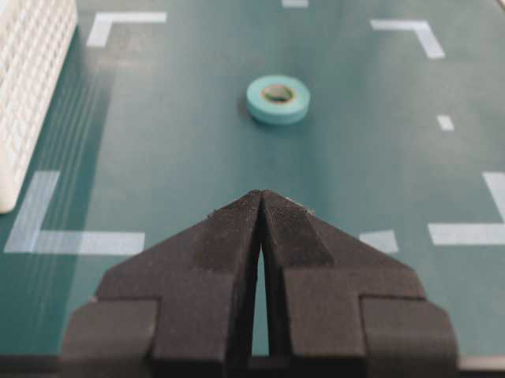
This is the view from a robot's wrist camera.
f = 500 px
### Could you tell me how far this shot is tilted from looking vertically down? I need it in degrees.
42

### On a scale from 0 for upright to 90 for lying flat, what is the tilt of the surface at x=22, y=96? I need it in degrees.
5

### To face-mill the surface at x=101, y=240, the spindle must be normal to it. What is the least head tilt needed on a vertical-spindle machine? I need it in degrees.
0

